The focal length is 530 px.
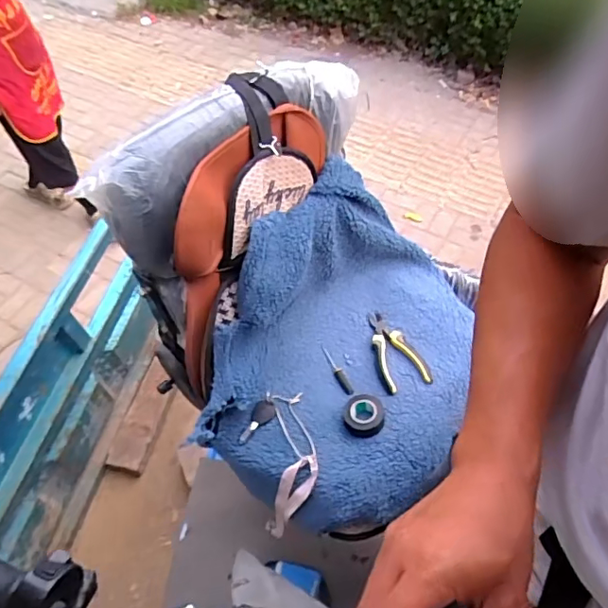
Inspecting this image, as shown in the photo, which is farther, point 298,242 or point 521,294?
point 298,242

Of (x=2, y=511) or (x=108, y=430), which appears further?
(x=108, y=430)

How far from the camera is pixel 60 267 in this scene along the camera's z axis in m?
2.445

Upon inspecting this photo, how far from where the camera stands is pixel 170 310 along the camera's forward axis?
728 millimetres

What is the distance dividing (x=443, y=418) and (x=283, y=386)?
0.246 metres

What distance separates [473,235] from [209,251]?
2.013 m

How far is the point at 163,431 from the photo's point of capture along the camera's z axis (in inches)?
53.68

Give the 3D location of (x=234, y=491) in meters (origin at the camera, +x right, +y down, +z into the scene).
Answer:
(-0.143, 0.383, 1.103)

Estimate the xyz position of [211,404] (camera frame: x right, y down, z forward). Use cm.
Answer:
(-12.6, 13.6, 72.9)

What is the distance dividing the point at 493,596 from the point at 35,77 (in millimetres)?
2295

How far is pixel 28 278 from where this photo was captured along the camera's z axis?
7.888 feet

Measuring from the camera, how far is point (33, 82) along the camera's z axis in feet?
6.602

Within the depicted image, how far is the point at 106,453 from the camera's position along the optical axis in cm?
133.1

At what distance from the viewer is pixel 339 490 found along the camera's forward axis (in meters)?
0.736

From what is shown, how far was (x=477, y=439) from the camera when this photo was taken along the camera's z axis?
35.2 centimetres

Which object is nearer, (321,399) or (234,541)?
(321,399)

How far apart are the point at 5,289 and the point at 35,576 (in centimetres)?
232.5

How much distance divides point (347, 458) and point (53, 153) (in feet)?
6.841

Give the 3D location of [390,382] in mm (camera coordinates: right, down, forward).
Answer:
(135, 121, 829)

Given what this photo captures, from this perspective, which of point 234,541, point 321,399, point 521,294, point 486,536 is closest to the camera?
point 486,536

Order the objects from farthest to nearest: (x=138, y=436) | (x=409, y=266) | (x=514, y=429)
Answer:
1. (x=138, y=436)
2. (x=409, y=266)
3. (x=514, y=429)

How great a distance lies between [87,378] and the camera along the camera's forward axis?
1.248 metres

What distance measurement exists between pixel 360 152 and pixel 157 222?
2.285 metres
